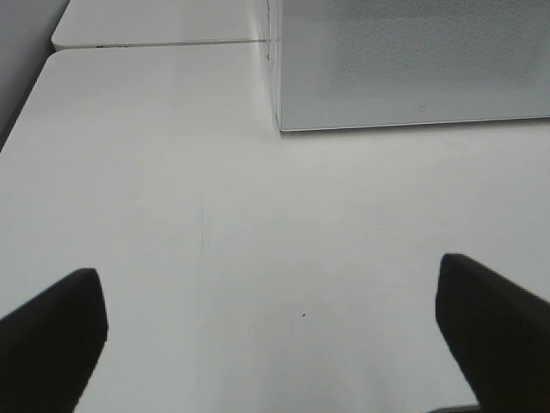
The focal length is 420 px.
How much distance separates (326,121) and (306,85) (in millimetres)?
63

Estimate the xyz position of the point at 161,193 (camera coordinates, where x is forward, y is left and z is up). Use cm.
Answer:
(48.6, 12.7, -0.6)

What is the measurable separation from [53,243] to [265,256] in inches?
8.62

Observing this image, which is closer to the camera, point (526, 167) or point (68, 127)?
point (526, 167)

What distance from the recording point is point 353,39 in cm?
44.4

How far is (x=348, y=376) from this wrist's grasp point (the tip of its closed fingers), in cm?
26.9

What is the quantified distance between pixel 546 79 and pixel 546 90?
0.73 inches

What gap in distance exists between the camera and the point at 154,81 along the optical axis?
24.81 inches

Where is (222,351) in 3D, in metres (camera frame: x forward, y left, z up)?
(0.366, 0.044, -0.140)

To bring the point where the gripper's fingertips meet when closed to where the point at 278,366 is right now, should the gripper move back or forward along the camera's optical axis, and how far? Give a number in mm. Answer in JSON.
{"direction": "forward", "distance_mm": 236}

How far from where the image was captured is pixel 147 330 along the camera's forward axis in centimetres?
37.9

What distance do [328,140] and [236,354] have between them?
0.942 ft

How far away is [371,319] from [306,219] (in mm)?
124

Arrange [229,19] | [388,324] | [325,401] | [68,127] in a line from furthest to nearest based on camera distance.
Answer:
1. [229,19]
2. [68,127]
3. [388,324]
4. [325,401]

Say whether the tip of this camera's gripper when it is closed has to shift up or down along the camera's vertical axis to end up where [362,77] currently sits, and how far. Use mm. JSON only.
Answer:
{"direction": "up", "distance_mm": 156}

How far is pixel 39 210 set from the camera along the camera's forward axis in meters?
0.47

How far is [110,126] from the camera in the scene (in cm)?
56.2

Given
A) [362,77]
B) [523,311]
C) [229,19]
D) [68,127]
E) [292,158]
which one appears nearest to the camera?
[523,311]

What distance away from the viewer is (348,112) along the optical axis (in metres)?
0.52

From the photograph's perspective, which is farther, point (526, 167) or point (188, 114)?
point (188, 114)

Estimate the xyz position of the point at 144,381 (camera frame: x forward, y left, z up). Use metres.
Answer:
(0.351, 0.105, -0.159)

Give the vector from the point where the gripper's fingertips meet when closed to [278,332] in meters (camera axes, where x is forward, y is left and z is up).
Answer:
(0.256, -0.004, -0.096)

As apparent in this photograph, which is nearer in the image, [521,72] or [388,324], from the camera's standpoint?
[388,324]

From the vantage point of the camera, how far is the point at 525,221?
45.4 centimetres

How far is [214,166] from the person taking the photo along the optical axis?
51.3 cm

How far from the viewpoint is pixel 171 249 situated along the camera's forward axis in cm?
43.6

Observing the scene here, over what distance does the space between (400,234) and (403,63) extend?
188 millimetres
